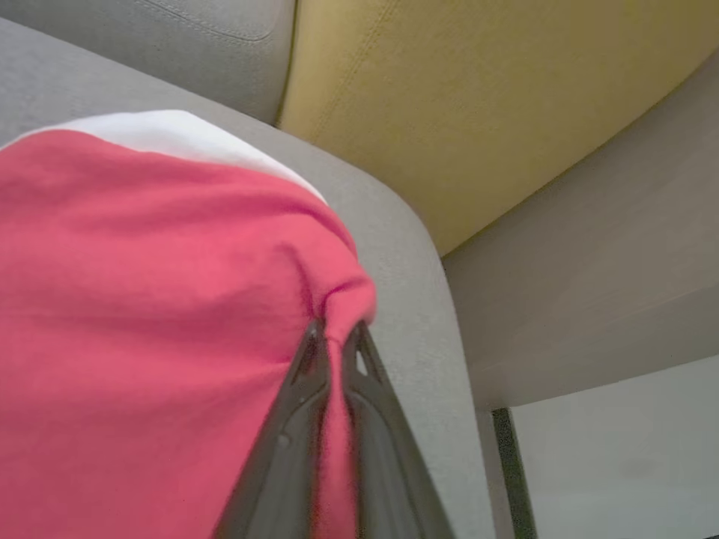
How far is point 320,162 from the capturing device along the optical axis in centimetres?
31.8

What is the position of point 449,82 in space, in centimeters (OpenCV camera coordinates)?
(7.8, -16.5, 34.4)

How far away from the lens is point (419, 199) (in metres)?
0.454

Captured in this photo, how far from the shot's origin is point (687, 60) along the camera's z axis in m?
0.343

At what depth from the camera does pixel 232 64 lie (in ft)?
1.293

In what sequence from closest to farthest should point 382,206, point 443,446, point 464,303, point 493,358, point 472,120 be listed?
point 443,446
point 382,206
point 472,120
point 493,358
point 464,303

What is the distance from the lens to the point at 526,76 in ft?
1.120

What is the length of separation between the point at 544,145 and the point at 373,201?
20.9cm

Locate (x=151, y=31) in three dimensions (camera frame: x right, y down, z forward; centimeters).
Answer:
(-19.8, -22.7, 34.8)

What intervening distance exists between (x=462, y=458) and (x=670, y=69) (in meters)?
0.385

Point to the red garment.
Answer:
[76, 299]

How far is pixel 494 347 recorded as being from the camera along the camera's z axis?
0.507m

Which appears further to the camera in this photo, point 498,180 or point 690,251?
point 498,180

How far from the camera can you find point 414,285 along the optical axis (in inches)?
11.35

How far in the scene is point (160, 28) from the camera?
35.0 centimetres

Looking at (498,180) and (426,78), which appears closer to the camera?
(426,78)

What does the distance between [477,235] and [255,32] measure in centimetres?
38.8

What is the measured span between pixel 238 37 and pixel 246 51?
1.5cm
